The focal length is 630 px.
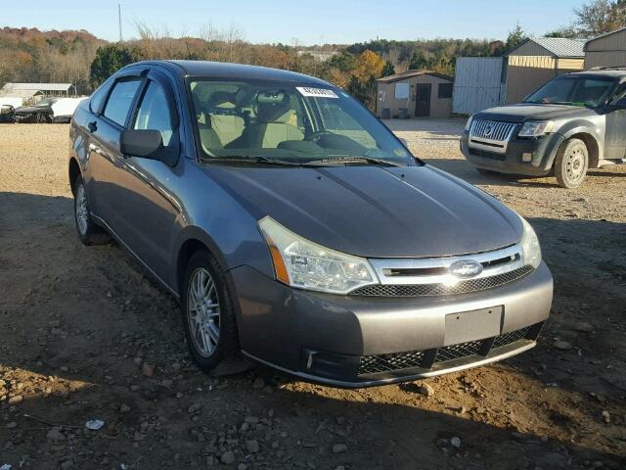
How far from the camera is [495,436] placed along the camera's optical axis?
3.04 meters

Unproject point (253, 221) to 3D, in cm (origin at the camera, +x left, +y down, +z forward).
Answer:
(29, -6, 306)

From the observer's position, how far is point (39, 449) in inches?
111

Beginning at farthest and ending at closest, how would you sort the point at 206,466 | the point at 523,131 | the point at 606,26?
the point at 606,26
the point at 523,131
the point at 206,466

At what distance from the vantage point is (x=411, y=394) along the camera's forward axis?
340cm

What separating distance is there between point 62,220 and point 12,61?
79.3 meters

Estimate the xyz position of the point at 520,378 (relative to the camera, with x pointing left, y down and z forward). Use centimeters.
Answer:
(-119, 82, 362)

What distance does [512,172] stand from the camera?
33.3 feet

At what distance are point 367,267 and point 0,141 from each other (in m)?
18.0

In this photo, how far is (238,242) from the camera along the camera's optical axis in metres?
3.08

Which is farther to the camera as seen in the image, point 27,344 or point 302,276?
point 27,344

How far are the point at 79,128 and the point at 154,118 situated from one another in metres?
1.80

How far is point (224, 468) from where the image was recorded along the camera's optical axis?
274 cm

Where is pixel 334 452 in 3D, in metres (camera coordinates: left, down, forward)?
(-0.10, 0.99, 2.87)

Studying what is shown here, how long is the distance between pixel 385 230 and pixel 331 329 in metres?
0.58

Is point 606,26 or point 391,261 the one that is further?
point 606,26

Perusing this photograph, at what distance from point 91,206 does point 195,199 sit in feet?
7.58

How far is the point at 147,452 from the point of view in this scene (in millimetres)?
2824

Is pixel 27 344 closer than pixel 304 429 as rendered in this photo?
No

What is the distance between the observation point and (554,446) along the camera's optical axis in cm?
296

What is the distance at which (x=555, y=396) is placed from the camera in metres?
3.43

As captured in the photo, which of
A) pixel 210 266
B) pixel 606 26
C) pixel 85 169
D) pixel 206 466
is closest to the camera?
pixel 206 466

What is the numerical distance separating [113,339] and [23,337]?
564 mm
